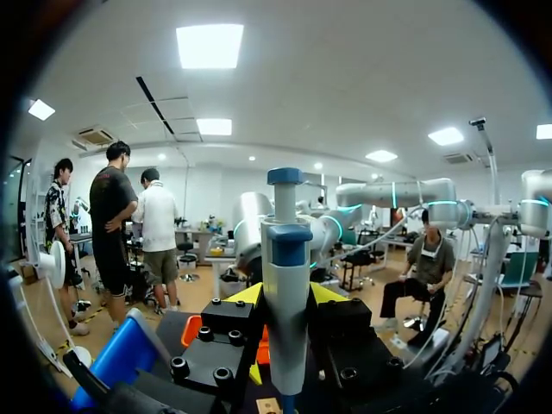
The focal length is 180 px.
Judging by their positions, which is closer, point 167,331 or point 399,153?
point 167,331

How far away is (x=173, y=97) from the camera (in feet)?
5.452

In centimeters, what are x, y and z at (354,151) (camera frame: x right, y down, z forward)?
(161.2, -149.5, 385.1)

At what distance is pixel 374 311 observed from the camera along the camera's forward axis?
6.077 ft

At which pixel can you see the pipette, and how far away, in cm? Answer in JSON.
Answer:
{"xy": [286, 275], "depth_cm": 8.5}

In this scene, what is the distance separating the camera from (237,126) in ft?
9.284

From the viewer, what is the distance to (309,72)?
146.9 centimetres

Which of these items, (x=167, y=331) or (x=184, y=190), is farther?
(x=184, y=190)

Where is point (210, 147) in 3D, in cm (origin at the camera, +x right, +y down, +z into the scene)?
(-156.4, -146.5, 348.5)

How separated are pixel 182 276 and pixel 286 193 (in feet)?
11.154

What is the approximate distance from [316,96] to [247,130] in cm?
152.7

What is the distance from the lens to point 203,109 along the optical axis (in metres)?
2.163

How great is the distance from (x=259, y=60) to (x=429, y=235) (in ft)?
7.595

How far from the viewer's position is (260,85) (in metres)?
1.740

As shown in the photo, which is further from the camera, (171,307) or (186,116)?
(186,116)

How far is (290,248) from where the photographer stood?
0.082 meters

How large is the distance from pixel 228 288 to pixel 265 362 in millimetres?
2068

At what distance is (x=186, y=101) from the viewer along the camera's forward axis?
1.842m
